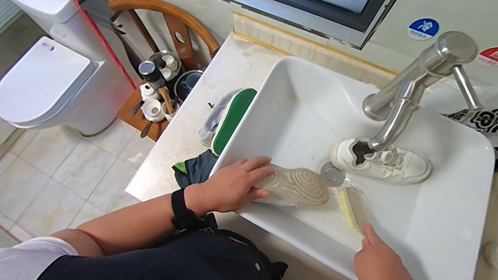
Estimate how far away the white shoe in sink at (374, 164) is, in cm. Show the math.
Edge pixels: (331, 148), (430, 174)
Actual size ≈ 23.3 cm
Apparent size = √((430 − 331)² + (174 − 148)²) = 102 px
Focal length ≈ 210 px
Depth = focal length × actual size / apparent size = 210 × 23.3 / 102 = 48.0 cm
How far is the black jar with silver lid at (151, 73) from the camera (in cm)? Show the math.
Edge pixels: (142, 62), (162, 87)
Actual size ≈ 12.3 cm
Apparent size = √((162 − 142)² + (87 − 62)²) = 32 px
Depth = focal length × actual size / apparent size = 210 × 12.3 / 32 = 80.7 cm
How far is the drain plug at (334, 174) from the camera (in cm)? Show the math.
Edge pixels: (320, 168), (343, 183)
Actual size ≈ 6.5 cm
Apparent size = √((343 − 320)² + (183 − 168)²) = 27 px
Depth = focal length × actual size / apparent size = 210 × 6.5 / 27 = 50.6 cm
